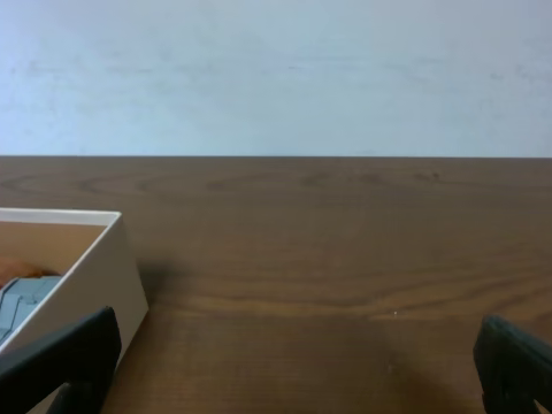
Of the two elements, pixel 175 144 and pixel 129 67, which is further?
pixel 175 144

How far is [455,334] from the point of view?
0.969 ft

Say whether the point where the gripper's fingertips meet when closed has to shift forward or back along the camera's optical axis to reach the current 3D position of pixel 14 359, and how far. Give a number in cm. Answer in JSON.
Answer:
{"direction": "back", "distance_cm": 2.5}

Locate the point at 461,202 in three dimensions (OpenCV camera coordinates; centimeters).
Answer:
(24.0, -0.5, 46.8)

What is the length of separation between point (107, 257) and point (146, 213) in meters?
0.218

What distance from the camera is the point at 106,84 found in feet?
1.862

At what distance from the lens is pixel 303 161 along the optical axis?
589 mm

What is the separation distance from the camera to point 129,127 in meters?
0.601

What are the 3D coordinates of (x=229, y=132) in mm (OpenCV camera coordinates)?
(-72, -116, 589)

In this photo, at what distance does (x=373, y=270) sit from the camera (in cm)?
36.6

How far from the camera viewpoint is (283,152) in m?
0.600

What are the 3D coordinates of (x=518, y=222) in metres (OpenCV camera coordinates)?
(0.288, 0.018, 0.427)

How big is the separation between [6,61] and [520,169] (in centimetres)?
78.7

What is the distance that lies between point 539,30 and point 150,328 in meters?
0.597

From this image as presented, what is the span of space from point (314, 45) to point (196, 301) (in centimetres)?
37.6

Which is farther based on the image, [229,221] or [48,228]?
[229,221]

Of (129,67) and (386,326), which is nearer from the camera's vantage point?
(386,326)

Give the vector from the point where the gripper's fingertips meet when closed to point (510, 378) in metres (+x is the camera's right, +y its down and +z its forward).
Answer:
(0.046, 0.003, -0.017)

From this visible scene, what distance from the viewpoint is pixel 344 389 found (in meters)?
0.260

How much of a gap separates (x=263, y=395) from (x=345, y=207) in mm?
265

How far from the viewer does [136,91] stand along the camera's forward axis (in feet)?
1.868

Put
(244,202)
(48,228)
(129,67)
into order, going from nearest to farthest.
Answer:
(48,228) < (244,202) < (129,67)

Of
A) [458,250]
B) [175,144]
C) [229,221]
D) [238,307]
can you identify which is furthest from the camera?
[175,144]

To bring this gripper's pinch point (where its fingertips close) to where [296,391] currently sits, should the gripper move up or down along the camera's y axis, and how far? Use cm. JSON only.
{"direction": "down", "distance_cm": 9.5}

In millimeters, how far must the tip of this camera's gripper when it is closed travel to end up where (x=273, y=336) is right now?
220

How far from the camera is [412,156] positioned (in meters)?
0.591

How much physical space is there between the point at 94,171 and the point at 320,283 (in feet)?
1.353
